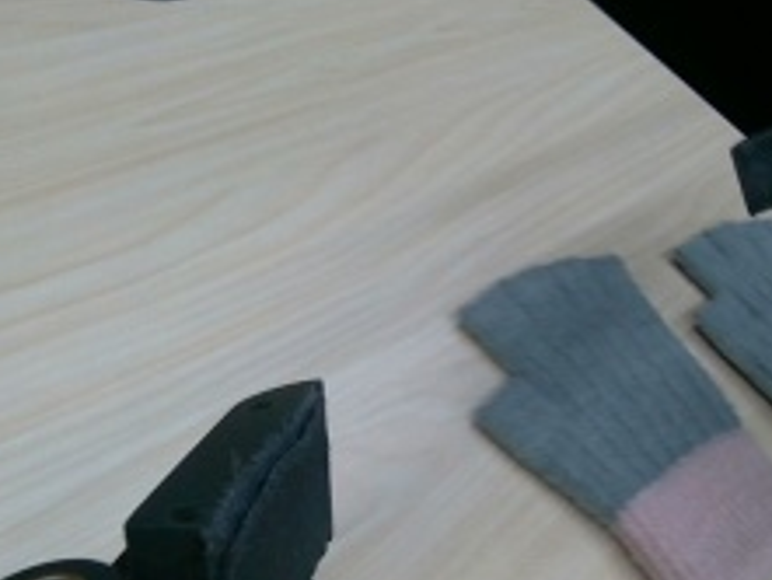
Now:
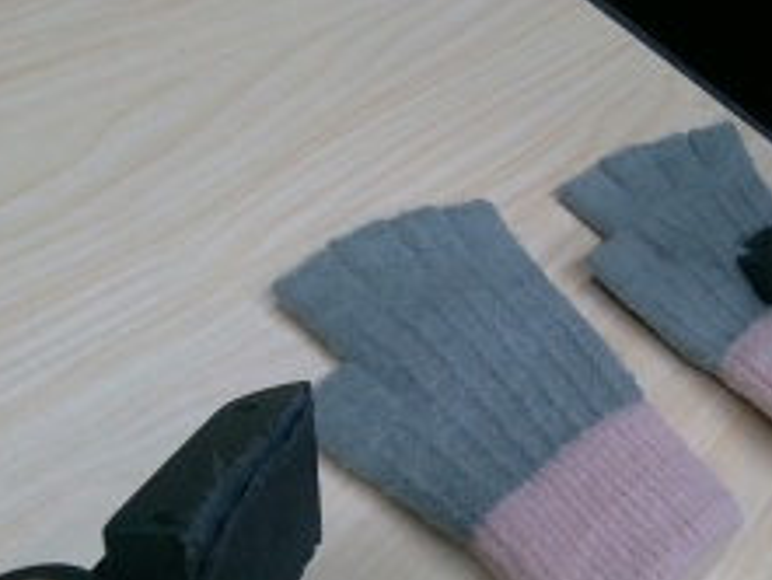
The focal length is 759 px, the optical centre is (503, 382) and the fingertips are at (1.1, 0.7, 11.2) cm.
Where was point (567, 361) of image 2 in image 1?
[683, 390]
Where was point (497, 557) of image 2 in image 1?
[636, 536]
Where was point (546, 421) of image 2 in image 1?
[668, 436]
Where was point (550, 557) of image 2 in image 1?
[676, 539]
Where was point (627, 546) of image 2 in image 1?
[733, 537]
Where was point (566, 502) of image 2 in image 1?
[687, 500]
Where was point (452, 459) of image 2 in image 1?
[599, 458]
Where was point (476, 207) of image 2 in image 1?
[609, 260]
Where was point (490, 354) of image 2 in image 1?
[624, 380]
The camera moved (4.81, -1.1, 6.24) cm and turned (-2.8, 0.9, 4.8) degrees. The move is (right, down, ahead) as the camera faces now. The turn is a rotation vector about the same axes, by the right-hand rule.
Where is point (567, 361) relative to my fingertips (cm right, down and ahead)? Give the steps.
In image 1: (683, 390)
Lens distortion: small
With the camera's turn undone = (683, 390) rotated by (2.8, -0.9, -4.8) degrees = (669, 338)
Shift in x = 669 - 567 = 102 px
Pixels from centre = 669 - 503 = 166 px
Depth = (focal length * move right - pixels from centre * move ahead) / shift = (759 * 4.81 - 166 * 6.24) / 102 = (3650.79 - 1035.84) / 102 = 2614.95 / 102 = 25.6 cm
Right of the camera = (x - centre x) * depth / focal length = (567 - 503) * 25.6 / 759 = 2.2 cm
Down from the camera = (y - centre y) * depth / focal length = (361 - 382) * 25.6 / 759 = -0.7 cm
Offset = (right, down, depth) - fingertips = (2.2, -0.7, 25.6) - (1.1, 0.7, 11.2) = (1.1, -1.4, 14.4) cm
If I closed now, would that point be between the fingertips? no
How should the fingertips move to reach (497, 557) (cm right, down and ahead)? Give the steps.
In image 1: (636, 536)
Lens distortion: small
With the camera's turn undone = (636, 536) rotated by (2.8, -0.9, -4.8) degrees = (633, 486)
Shift in x = 633 - 497 = 136 px
Pixels from centre = 633 - 503 = 130 px
Depth = (focal length * move right - pixels from centre * move ahead) / shift = (759 * 4.81 - 130 * 6.24) / 136 = (3650.79 - 811.2) / 136 = 2839.59 / 136 = 20.9 cm
Right of the camera = (x - centre x) * depth / focal length = (497 - 503) * 20.9 / 759 = -0.2 cm
Down from the camera = (y - centre y) * depth / focal length = (557 - 382) * 20.9 / 759 = 4.8 cm
Offset = (right, down, depth) - fingertips = (-0.2, 4.8, 20.9) - (1.1, 0.7, 11.2) = (-1.3, 4.1, 9.7) cm
If I closed now, would that point be between the fingertips? no
